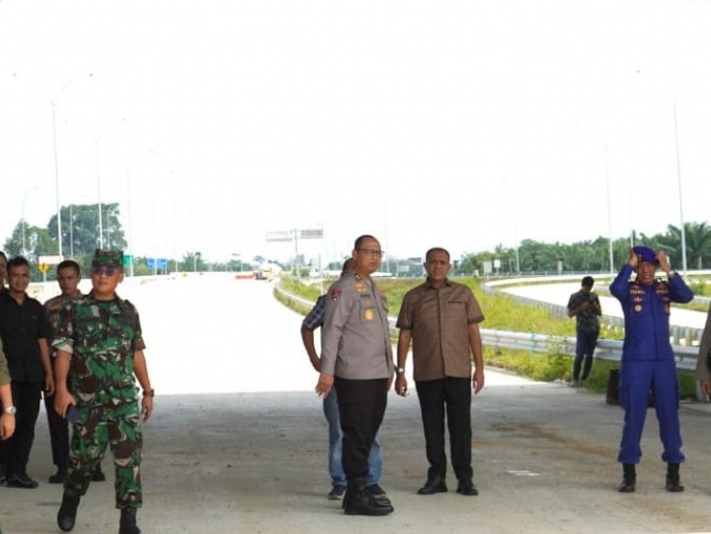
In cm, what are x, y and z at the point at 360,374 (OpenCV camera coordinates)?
(4, 78, 1054)

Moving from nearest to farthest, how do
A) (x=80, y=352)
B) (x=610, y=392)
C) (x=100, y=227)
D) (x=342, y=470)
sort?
(x=80, y=352), (x=342, y=470), (x=610, y=392), (x=100, y=227)

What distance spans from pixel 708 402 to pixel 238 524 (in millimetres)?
10519

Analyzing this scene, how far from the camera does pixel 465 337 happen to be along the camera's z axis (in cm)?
1134

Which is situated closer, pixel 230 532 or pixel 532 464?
pixel 230 532

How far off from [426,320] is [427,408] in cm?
70

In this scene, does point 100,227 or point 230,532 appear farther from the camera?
point 100,227

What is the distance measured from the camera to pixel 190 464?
13.7 meters

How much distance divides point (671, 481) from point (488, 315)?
128 ft

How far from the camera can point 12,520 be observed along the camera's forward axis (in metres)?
10.3

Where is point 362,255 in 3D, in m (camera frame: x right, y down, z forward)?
(0.05, -0.08, 10.53)

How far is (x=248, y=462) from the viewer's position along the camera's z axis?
13.8 meters

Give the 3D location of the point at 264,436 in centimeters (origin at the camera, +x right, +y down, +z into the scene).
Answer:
(-103, 191, 1626)

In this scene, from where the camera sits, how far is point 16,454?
1220 centimetres

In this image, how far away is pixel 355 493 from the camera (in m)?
10.4

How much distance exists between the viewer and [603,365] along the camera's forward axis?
23.9 meters

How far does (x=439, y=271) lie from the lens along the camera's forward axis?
11296 mm

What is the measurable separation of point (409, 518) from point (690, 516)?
198 cm

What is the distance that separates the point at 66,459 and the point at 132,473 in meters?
3.52

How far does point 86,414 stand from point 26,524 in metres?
1.46

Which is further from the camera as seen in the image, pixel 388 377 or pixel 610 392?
pixel 610 392

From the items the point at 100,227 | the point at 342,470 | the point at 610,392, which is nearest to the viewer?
the point at 342,470

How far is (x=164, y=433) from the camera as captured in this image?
16.7m
